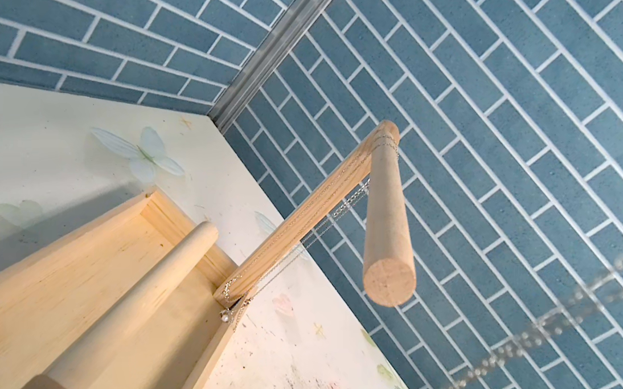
Operator: Which has the larger distance to the camera, the point at column 484, row 303 or the point at column 9, row 292? Reply in plain English.
Robot: The point at column 484, row 303 sits farther back.
Operator: Need depth of the point at column 11, row 91 from the camera. Reply in plain English.
Robot: Approximately 0.392 metres.
Operator: Camera-to-point at column 586, row 363 range? Reply in plain English.
Robot: 0.556 metres from the camera.
Operator: Estimate the true distance between the point at column 586, row 363 and the point at column 9, row 292. Reply in plain English.
Robot: Around 0.711 metres, point to point.
Operator: How far back from the lens is the point at column 245, row 136? Reply in plain English.
Robot: The camera is 0.741 metres from the point at column 245, row 136.
Operator: Am I right that the point at column 269, row 68 is closer to the camera than the point at column 24, row 342, or not? (yes/no)
Robot: no
